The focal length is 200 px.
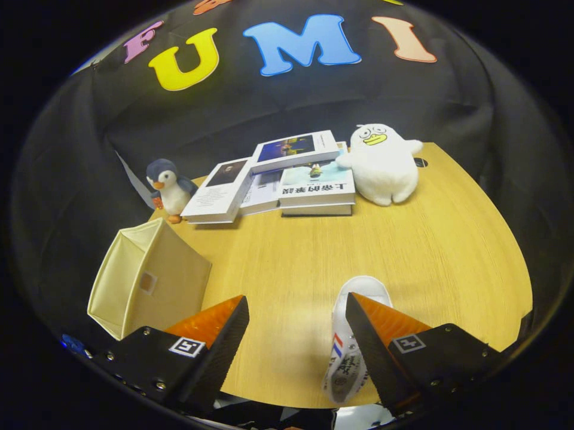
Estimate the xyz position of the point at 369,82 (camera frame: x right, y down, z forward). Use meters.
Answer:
(0.276, -0.533, 0.482)

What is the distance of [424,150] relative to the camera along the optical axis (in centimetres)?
52.4

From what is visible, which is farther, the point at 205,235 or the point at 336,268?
the point at 205,235

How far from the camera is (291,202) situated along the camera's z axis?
42.2 cm

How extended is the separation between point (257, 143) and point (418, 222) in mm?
678

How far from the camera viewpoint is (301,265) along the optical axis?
356mm

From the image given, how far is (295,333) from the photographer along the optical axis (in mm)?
263

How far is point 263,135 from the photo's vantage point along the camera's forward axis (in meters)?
0.729

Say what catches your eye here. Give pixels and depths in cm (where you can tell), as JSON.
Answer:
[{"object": "table", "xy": [434, 251], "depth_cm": 28.2}, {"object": "shoe", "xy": [347, 352]}, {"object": "box", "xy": [147, 280], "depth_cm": 23.6}, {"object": "worktop", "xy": [362, 251], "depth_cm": 33.8}]

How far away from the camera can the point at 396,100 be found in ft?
1.647

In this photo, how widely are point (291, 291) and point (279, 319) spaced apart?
64mm

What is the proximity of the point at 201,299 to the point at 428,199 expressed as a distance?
1.881 feet

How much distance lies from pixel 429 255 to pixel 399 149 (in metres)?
0.248

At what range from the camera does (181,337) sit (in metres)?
0.068

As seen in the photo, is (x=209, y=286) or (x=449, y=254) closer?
(x=449, y=254)

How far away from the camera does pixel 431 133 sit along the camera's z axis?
55.8cm

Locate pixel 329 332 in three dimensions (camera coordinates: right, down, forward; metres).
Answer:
(0.064, 0.210, 0.248)

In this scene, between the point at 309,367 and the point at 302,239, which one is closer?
the point at 309,367
